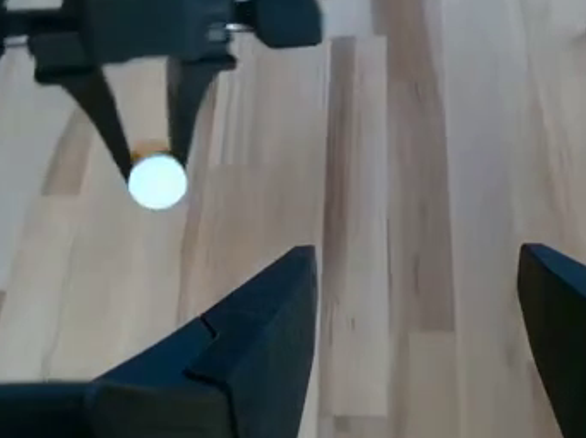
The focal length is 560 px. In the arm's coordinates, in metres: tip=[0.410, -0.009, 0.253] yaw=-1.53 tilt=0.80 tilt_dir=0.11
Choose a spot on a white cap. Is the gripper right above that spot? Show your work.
White cap: at (163, 171)
Spot straight below the gripper: (422, 378)
Offset right in the picture ≈ -0.124 m
Offset up in the picture ≈ 0.084 m
Picture right, in the arm's axes = (cos(yaw), sin(yaw)) = (cos(-1.53), sin(-1.53)) = (0.041, -0.999)
Picture up, in the arm's axes = (-sin(yaw), cos(yaw)) = (0.999, 0.041)
Move = offset right * picture right + offset up * picture up = -0.124 * (0.041, -0.999) + 0.084 * (0.999, 0.041) = (0.079, 0.127) m
Target = tip + move = (0.410, -0.009) + (0.079, 0.127) = (0.489, 0.118) m
Distance to move = sqrt(0.079^2 + 0.127^2) = 0.150 m
Lined up (within 0.02 m)? 0.150 >= 0.02, so no
